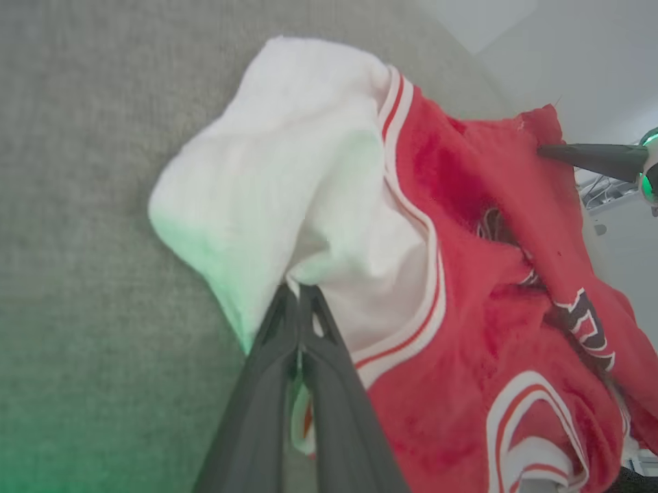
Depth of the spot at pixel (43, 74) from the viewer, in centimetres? 7.7 centimetres
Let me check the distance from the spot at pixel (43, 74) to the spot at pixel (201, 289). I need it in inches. 2.7 inches
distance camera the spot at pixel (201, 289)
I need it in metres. 0.090 metres
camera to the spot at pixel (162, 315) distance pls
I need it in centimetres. 8.3 centimetres
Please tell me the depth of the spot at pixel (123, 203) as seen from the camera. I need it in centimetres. 8.2 centimetres
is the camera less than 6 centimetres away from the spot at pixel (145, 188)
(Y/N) N
